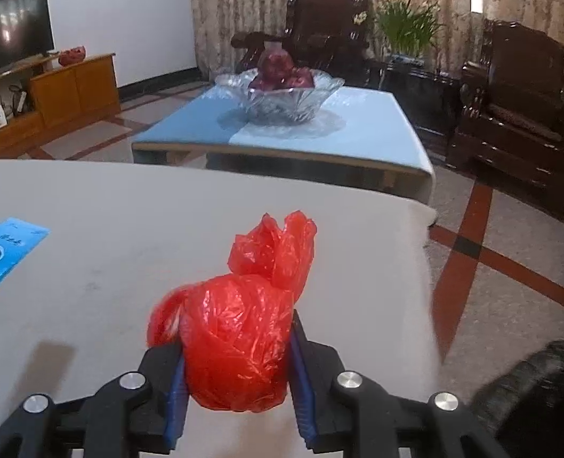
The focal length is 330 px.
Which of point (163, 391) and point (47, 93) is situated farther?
point (47, 93)

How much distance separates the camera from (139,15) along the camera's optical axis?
267.1 centimetres

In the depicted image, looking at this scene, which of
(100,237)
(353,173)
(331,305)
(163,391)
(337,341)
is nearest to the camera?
(163,391)

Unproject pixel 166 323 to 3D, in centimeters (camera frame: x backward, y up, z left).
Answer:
(-11.4, -3.6, 4.3)

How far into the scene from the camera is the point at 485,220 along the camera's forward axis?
4.209ft

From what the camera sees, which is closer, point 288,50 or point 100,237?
point 100,237

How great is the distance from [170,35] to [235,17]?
801 millimetres

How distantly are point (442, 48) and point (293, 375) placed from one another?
2.661 m

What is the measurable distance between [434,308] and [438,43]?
209.0 centimetres

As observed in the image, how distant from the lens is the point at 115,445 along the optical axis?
49mm

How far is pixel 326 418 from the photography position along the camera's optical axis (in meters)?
0.067

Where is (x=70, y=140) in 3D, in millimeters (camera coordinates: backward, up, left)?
(-2111, 713, 1638)

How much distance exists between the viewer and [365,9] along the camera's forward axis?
205.5 cm

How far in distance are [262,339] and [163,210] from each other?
0.333 m

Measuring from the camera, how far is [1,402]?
0.162m

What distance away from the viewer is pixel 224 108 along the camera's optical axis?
758mm

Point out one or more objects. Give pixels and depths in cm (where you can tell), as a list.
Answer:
- crumpled red plastic bag (240, 325): 9.5 cm
- blue-topped coffee table (373, 123): 68.5 cm
- glass fruit bowl (280, 96)

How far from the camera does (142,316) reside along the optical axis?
257 millimetres
